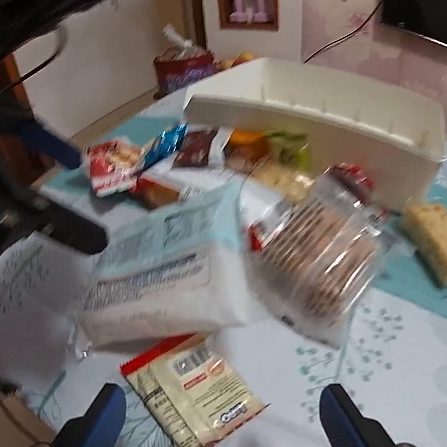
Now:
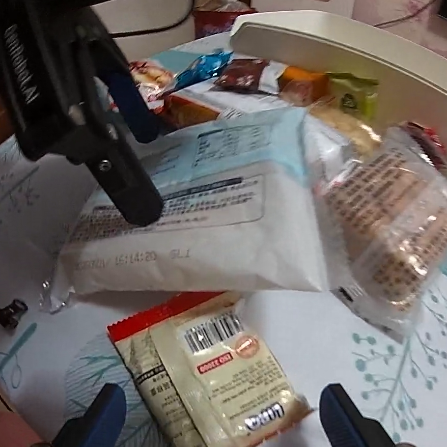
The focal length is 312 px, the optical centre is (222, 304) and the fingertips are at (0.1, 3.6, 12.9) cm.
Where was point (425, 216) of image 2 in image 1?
[340, 251]
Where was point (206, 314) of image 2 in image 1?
[186, 349]
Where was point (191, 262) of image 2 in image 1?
[168, 317]
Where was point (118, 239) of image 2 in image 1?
[119, 305]
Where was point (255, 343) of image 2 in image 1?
[221, 365]
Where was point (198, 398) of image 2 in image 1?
[186, 406]
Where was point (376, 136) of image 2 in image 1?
[309, 183]
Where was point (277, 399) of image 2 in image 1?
[240, 400]
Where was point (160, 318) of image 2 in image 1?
[155, 356]
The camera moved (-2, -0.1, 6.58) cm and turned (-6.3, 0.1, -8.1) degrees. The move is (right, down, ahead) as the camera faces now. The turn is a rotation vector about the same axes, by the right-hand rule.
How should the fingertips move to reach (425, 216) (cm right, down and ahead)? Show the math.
Match in image 1: (340, 251)
Lens distortion: too large to triangulate
Estimated depth ≈ 13.8 cm
Right of the camera ≈ 11.0 cm
Down from the camera ≈ -4.7 cm
From the fingertips = (right, down, depth) - fingertips = (11.0, -4.7, 13.8) - (0.1, 3.6, 12.9) = (10.9, -8.3, 0.9) cm
Would the fingertips close on that exact spot? no
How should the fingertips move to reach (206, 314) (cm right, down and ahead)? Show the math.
Match in image 1: (186, 349)
Lens distortion: small
Corrected for the turn = (186, 349) rotated by (6.3, -0.1, 8.1) degrees = (182, 309)
Disparity in x = 182 - 206 = -24 px
Pixels from centre = 182 - 222 = -40 px
Depth = (focal length * move right - pixels from centre * move ahead) / disparity = (312 * (-2) - (-40) * 6.58) / (-24) = (-624 - (-263.2)) / (-24) = -360.8 / (-24) = 15.0 cm
Right of the camera = (x - centre x) * depth / focal length = (206 - 222) * 15.0 / 312 = -0.8 cm
Down from the camera = (y - centre y) * depth / focal length = (314 - 304) * 15.0 / 312 = 0.5 cm
From the fingertips = (right, down, depth) - fingertips = (-0.8, 0.5, 15.0) - (0.1, 3.6, 12.9) = (-0.9, -3.1, 2.1) cm
Would the fingertips close on that exact spot? no
